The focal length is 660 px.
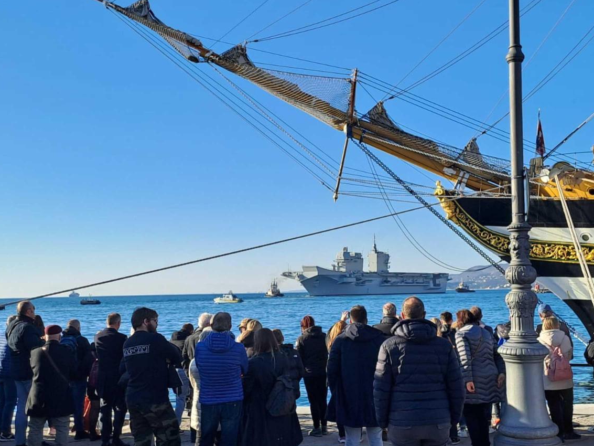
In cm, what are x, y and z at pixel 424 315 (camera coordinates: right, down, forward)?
(85, 61, 435)

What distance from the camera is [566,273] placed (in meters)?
15.9

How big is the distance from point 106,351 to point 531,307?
14.3ft

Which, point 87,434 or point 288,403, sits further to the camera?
point 87,434

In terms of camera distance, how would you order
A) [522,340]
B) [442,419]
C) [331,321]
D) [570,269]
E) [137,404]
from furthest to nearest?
[331,321], [570,269], [522,340], [137,404], [442,419]

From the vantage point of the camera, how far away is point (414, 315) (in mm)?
4288

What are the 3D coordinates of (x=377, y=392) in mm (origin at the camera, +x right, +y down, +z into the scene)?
(519, 1090, 4213)

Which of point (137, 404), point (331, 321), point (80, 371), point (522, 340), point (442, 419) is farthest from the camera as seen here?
point (331, 321)

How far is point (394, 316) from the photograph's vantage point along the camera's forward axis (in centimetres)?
625

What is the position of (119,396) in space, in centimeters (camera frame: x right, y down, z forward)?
(-188, 184, 698)

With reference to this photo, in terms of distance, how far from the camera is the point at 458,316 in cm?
688

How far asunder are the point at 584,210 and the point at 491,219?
234cm

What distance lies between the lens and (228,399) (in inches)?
198

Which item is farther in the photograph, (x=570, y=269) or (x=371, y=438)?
(x=570, y=269)

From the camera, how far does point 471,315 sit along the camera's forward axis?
21.8ft

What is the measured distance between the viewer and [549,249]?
16.0 metres

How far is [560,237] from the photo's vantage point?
15869 mm

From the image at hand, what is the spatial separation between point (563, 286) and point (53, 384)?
13.1 metres

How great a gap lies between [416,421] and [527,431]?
2328mm

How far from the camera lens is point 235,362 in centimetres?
507

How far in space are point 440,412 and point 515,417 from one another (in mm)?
2291

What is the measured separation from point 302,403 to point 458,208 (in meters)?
6.65

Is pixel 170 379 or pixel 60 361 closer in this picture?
pixel 170 379
